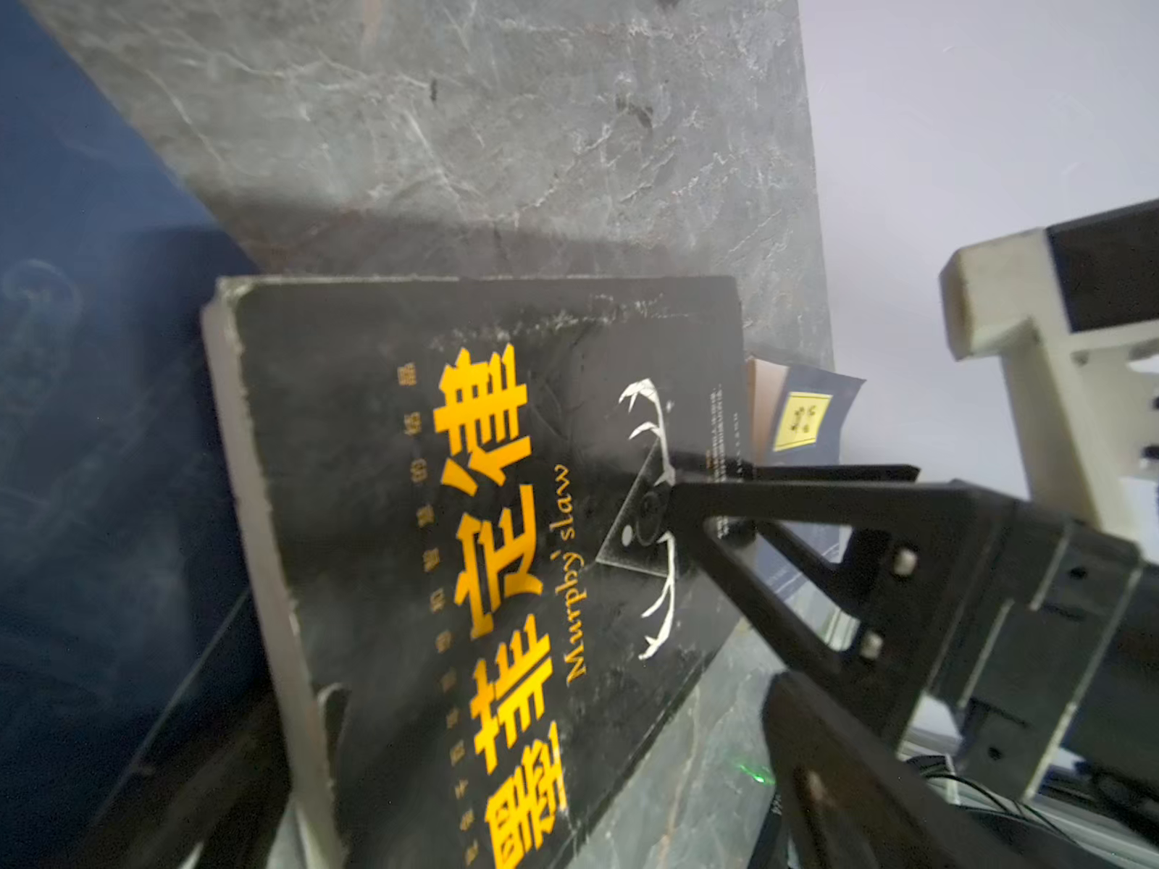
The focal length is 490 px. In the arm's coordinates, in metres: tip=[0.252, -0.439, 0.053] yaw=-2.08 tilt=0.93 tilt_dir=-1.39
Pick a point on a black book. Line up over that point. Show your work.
Black book: pixel (453, 426)
Going straight down, the gripper lands at: (479, 692)
Gap right in the picture ≈ -0.010 m
Gap up in the picture ≈ 0.051 m
Picture right, in the arm's axes = (cos(yaw), sin(yaw)) = (cos(-2.08), sin(-2.08)) = (-0.487, -0.873)
Picture up, in the arm's axes = (-sin(yaw), cos(yaw)) = (0.873, -0.487)
Move = gap right · picture right + gap up · picture up = -0.010 · (-0.487, -0.873) + 0.051 · (0.873, -0.487) = (0.049, -0.016) m
New position = tip + move = (0.252, -0.439) + (0.049, -0.016) = (0.301, -0.455) m
Distance to move = √(0.049² + (-0.016)²) = 0.052 m
Lined up already (within 0.02 m)? 0.052 ≥ 0.02, so no
